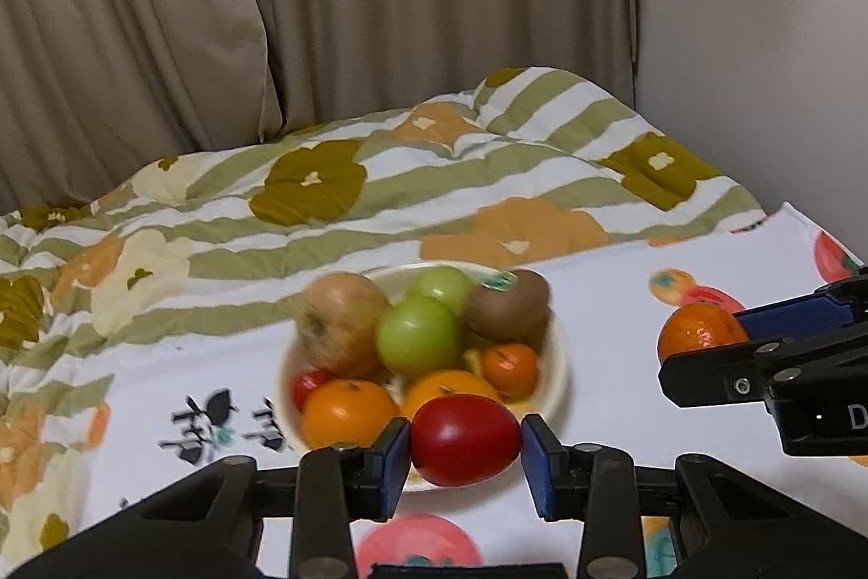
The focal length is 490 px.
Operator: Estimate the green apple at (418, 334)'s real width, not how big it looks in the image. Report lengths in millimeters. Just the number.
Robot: 52
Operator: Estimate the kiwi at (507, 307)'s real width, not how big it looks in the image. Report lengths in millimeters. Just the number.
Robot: 56
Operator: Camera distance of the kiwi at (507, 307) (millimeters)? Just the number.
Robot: 312
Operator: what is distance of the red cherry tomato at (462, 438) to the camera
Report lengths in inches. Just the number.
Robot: 5.5
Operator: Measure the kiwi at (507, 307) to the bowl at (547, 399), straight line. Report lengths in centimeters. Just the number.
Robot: 6.4
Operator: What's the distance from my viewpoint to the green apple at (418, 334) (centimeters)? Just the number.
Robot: 29.6
